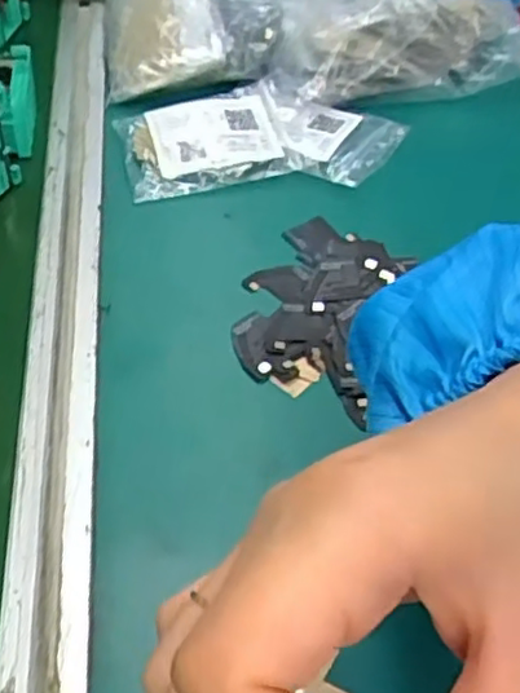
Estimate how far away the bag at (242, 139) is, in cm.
50.9
